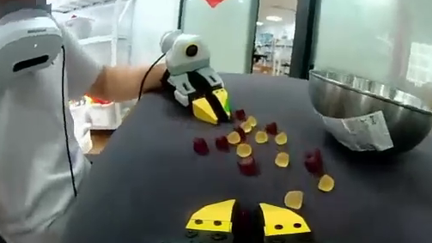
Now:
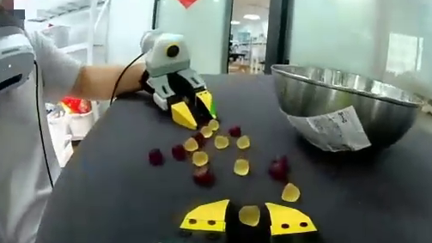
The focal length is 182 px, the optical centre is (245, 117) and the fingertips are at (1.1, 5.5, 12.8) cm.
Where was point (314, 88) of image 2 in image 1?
[348, 93]
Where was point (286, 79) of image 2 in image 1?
[324, 83]
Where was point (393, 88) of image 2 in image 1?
[414, 97]
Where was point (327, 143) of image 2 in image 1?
[356, 143]
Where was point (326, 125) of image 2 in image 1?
[358, 127]
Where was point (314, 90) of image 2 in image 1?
[348, 95]
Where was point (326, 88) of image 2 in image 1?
[358, 93]
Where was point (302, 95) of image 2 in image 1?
[338, 99]
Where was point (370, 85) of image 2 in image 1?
[394, 93]
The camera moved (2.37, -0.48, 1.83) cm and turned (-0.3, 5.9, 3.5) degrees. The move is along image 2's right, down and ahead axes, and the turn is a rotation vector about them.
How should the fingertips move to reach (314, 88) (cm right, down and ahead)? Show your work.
Same point in image 1: (348, 93)
Lens distortion: too large to triangulate
Depth ≈ 14.6 cm
Right of the camera ≈ 5.9 cm
Down from the camera ≈ -2.4 cm
Offset = (right, down, depth) - fingertips = (5.9, -2.4, 14.6) - (1.1, 5.5, 12.8) = (4.8, -7.9, 1.8) cm
If I closed now, would that point be between the fingertips? no
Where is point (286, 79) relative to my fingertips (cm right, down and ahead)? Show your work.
Same point in image 1: (324, 83)
Lens distortion: too large to triangulate
Depth ≈ 17.7 cm
Right of the camera ≈ 4.1 cm
Down from the camera ≈ -3.8 cm
Offset = (right, down, depth) - fingertips = (4.1, -3.8, 17.7) - (1.1, 5.5, 12.8) = (3.0, -9.3, 4.9) cm
If I closed now, would that point be between the fingertips? no
